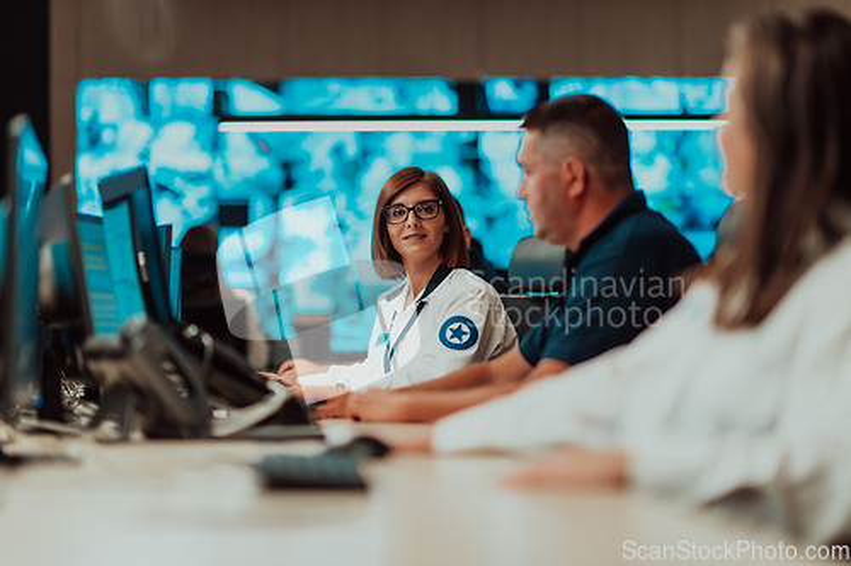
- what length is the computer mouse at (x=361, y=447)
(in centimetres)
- 9.4 centimetres.
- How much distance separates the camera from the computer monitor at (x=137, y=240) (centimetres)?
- 211.4 centimetres.
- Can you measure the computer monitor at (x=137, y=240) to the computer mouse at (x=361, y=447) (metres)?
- 0.617 metres.
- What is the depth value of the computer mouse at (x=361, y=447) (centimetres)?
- 180.6 centimetres.
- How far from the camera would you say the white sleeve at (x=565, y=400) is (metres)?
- 1.788 metres.
